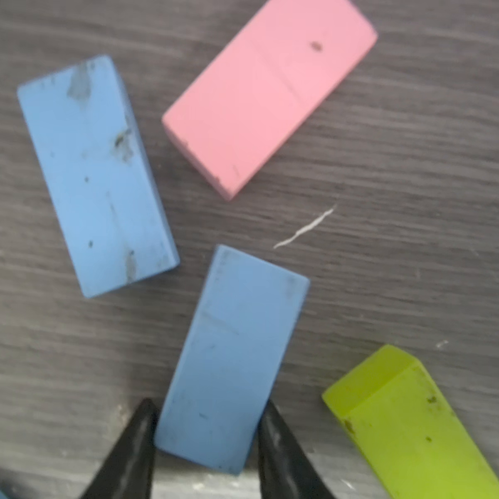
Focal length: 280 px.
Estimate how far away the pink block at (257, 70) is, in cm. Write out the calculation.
True span ≈ 2.8 cm
Edge pixels: (228, 44), (307, 117)
Span in pixels = √((307 - 228)² + (117 - 44)²) = 108 px
Distance = focal length · true span / span in pixels = 280 · 2.8 / 108 = 7.3 cm
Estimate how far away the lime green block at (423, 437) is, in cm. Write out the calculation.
True span ≈ 2.9 cm
Edge pixels: (374, 473), (456, 415)
Span in pixels = √((456 - 374)² + (473 - 415)²) = 100 px
Distance = focal length · true span / span in pixels = 280 · 2.9 / 100 = 8.1 cm
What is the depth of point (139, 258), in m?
0.082
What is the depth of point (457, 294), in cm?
9.6
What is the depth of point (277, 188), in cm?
9.5
